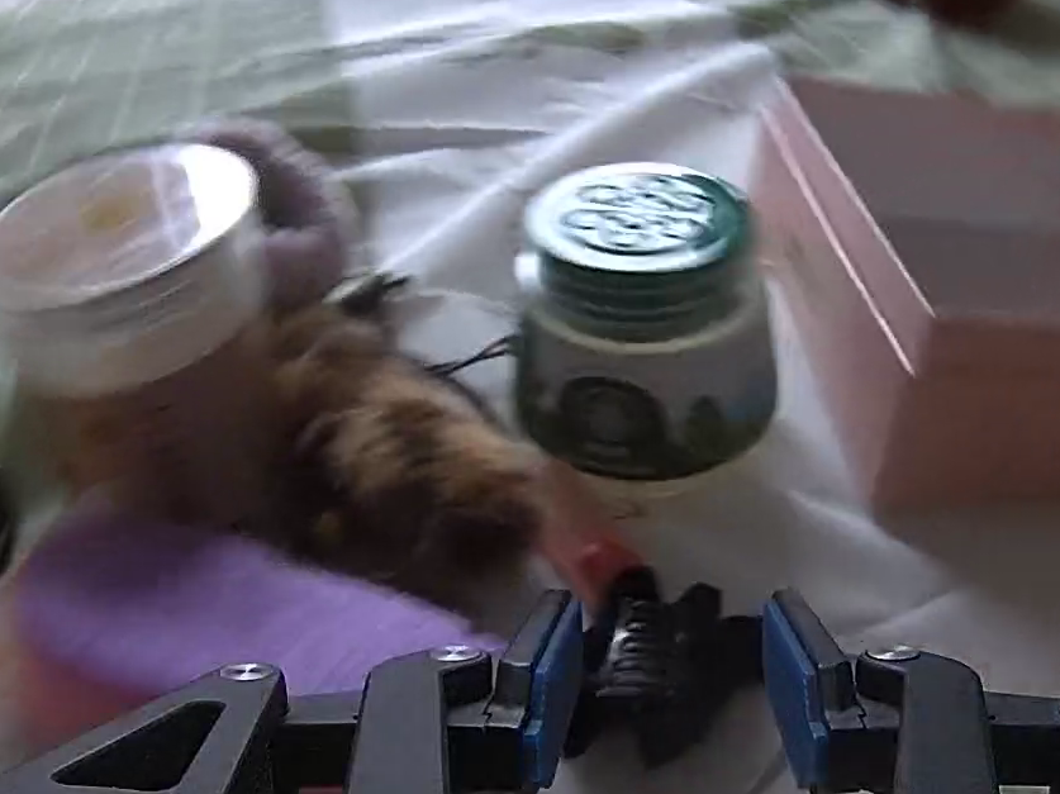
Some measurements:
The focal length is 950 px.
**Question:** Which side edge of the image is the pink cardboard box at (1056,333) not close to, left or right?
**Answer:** Left.

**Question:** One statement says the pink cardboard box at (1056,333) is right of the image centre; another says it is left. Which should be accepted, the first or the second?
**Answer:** The first.

